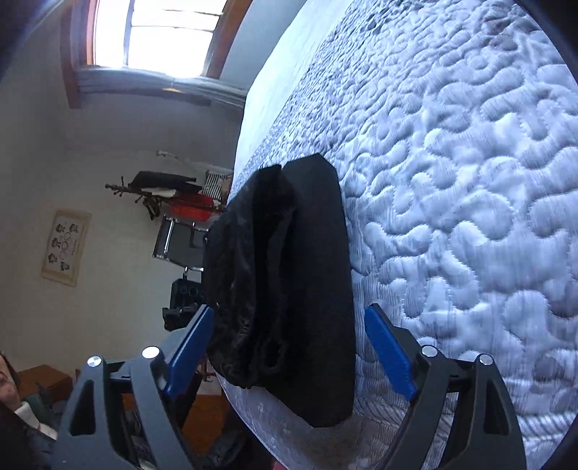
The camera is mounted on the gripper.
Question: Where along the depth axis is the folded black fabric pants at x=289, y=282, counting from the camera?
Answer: 15.7 centimetres

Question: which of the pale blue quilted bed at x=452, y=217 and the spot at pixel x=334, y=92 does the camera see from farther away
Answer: the spot at pixel x=334, y=92

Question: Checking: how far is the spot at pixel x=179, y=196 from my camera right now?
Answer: 209.7 centimetres

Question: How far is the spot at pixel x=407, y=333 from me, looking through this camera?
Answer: 8.4 centimetres

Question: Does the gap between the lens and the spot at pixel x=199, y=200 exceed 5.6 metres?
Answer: nope

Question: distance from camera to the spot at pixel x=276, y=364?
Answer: 14.8 centimetres

